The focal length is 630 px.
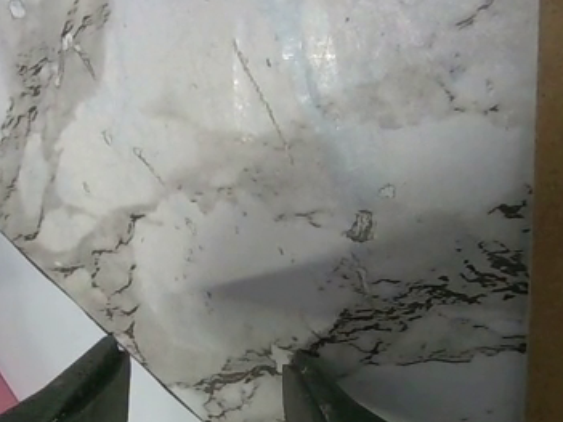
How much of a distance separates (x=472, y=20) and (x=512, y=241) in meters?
0.037

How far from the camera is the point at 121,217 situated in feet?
0.540

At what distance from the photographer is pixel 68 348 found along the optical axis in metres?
0.203

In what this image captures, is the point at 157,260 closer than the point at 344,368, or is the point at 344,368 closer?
the point at 344,368

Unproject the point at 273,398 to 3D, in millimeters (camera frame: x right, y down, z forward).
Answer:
(-2, 48, 157)

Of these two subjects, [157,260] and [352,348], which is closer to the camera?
[352,348]

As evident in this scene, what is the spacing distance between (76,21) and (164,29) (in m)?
0.027

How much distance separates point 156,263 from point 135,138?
0.033 meters

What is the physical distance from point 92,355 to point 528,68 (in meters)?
0.101

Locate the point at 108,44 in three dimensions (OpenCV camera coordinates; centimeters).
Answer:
(-4.0, -3.8, 14.6)

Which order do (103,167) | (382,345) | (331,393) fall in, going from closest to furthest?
1. (331,393)
2. (382,345)
3. (103,167)

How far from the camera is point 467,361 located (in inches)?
4.88

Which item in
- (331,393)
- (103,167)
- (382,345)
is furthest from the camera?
(103,167)

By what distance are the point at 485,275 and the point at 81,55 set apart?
0.342 ft

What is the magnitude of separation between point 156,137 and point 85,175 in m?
0.030

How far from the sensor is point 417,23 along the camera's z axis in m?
0.108

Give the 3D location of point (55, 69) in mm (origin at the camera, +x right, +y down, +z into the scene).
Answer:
(-57, -35, 159)

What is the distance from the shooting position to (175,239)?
156mm

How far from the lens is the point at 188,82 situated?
13.8 centimetres

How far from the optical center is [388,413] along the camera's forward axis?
0.455ft

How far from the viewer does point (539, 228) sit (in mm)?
105

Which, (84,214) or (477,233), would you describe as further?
(84,214)

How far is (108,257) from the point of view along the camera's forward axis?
17.4 cm
